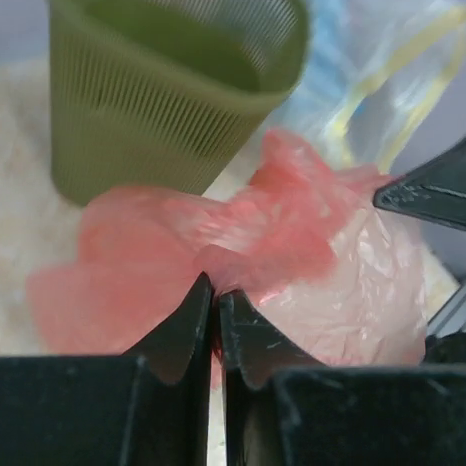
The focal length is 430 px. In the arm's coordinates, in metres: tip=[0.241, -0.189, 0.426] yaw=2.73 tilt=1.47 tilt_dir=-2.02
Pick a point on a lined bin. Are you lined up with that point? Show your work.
Lined bin: pixel (137, 111)
Going straight down, the gripper lands at: (87, 438)
Offset right in the picture ≈ -0.022 m, ignoring height (the point only appears right of the landing spot because of the viewpoint)
Offset up in the picture ≈ 0.236 m
Picture right, in the arm's axes = (cos(yaw), sin(yaw)) = (cos(2.73), sin(2.73)) = (-0.916, 0.400)
Picture up, in the arm's axes = (-sin(yaw), cos(yaw)) = (-0.400, -0.916)
Move = offset right × picture right + offset up × picture up = -0.022 × (-0.916, 0.400) + 0.236 × (-0.400, -0.916) = (-0.074, -0.225) m
Target = tip + move = (0.241, -0.189) + (-0.074, -0.225) = (0.167, -0.414) m
Distance to move = √((-0.074)² + (-0.225)²) = 0.237 m
Lined up (within 0.02 m)? 0.237 ≥ 0.02, so no
